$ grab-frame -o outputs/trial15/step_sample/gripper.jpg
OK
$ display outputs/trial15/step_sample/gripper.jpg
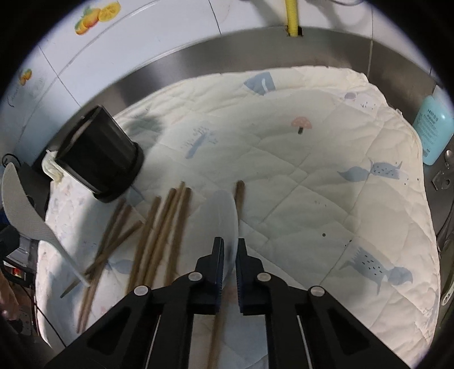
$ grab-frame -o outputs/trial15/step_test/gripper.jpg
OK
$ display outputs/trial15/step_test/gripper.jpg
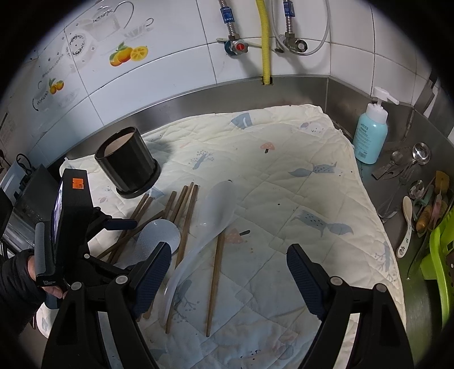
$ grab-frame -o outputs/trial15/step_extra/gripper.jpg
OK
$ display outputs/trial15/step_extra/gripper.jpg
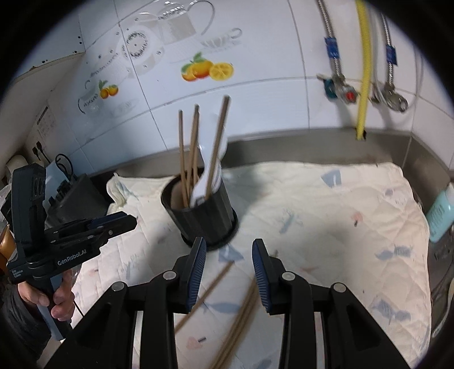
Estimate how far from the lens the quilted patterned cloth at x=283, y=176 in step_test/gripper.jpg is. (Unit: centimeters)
28.2

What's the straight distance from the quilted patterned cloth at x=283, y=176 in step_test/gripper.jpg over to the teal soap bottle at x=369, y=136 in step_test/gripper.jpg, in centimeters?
19.7

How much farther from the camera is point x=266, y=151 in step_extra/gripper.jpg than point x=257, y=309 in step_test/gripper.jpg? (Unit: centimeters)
17.9

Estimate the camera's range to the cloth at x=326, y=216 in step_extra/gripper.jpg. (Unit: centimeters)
28.4

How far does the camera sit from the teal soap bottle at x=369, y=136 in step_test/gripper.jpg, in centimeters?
23.6

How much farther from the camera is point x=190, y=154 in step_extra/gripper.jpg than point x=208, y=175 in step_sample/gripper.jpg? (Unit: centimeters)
10.0

